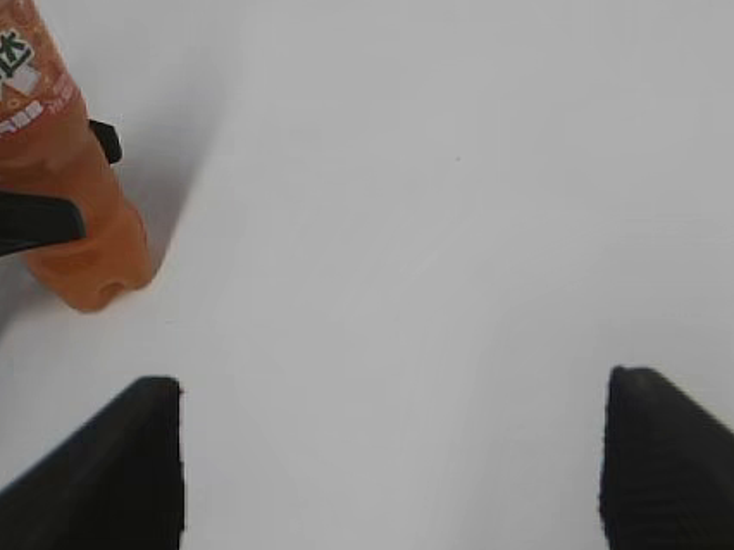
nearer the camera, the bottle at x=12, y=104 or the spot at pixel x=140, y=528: the spot at pixel x=140, y=528
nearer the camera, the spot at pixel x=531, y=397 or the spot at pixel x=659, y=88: the spot at pixel x=531, y=397
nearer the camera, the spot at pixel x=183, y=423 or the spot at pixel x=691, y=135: the spot at pixel x=183, y=423
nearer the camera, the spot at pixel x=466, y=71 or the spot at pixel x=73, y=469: the spot at pixel x=73, y=469
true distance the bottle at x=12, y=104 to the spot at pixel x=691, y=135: 34 cm
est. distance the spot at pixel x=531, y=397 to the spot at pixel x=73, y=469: 31 cm
